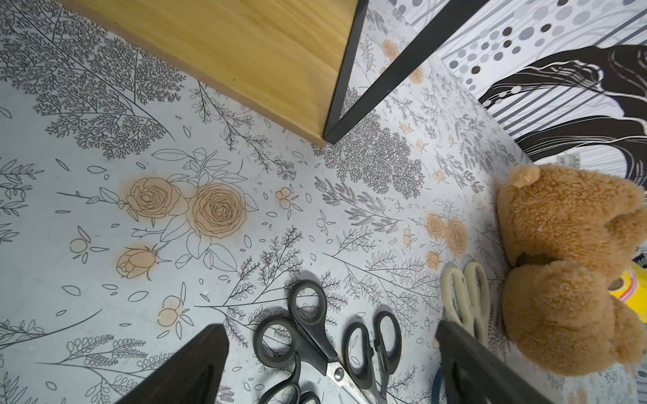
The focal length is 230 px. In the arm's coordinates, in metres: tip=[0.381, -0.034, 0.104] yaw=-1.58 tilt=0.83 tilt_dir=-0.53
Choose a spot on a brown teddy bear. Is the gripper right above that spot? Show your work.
Brown teddy bear: pixel (567, 244)
Spot straight below the gripper: (268, 298)
Gap right in the picture ≈ 0.325 m
Gap up in the picture ≈ 0.042 m
Picture right, in the arm's axes = (cos(yaw), sin(yaw)) = (cos(-1.58), sin(-1.58)) = (-0.009, -1.000)
Picture up, in the arm's axes = (-sin(yaw), cos(yaw)) = (1.000, -0.009)
Move = gap right × picture right + gap up × picture up = 0.325 × (-0.009, -1.000) + 0.042 × (1.000, -0.009) = (0.039, -0.325) m
Target = tip + move = (0.381, -0.034) + (0.039, -0.325) = (0.420, -0.359) m
Distance to move = √(0.039² + (-0.325)²) = 0.327 m
Lined up (within 0.02 m)? 0.327 ≥ 0.02, so no
